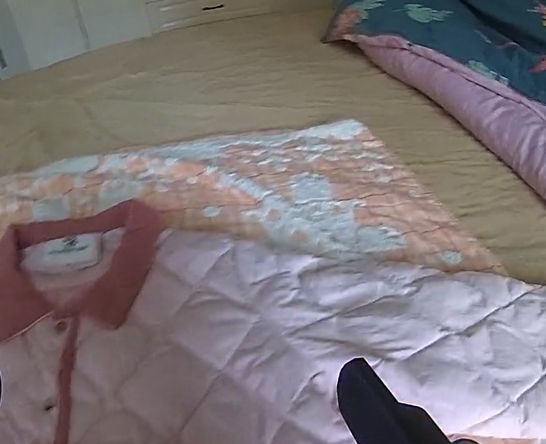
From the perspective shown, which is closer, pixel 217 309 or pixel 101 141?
pixel 217 309

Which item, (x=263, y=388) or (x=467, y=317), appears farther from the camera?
(x=467, y=317)

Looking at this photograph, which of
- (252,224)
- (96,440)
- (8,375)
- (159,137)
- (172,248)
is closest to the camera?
(96,440)

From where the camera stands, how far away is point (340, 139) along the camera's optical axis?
689 mm

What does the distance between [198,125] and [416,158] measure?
40.8 cm

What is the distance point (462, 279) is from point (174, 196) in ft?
1.315

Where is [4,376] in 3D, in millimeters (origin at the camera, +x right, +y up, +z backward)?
(-262, -156, -333)

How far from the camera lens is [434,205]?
0.544 metres

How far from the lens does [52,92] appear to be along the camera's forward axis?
110.0 centimetres

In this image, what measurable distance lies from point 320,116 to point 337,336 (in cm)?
52.6

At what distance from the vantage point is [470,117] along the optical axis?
2.238 feet

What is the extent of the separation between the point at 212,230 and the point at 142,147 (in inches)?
11.68

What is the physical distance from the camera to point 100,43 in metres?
2.241

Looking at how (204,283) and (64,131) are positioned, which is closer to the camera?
(204,283)

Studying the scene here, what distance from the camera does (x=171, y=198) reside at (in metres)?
0.584

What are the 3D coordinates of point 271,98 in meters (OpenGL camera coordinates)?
(0.006, 0.262, -0.866)

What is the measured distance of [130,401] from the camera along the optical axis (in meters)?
0.320

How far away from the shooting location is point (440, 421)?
0.281 metres

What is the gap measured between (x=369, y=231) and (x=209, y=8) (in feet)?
7.490

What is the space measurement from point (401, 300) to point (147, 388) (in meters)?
0.245

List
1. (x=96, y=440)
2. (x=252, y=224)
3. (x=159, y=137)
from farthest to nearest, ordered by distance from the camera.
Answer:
(x=159, y=137) → (x=252, y=224) → (x=96, y=440)

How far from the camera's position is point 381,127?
0.737 meters

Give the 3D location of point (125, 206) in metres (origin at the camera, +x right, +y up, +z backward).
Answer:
(-0.189, 0.021, -0.513)
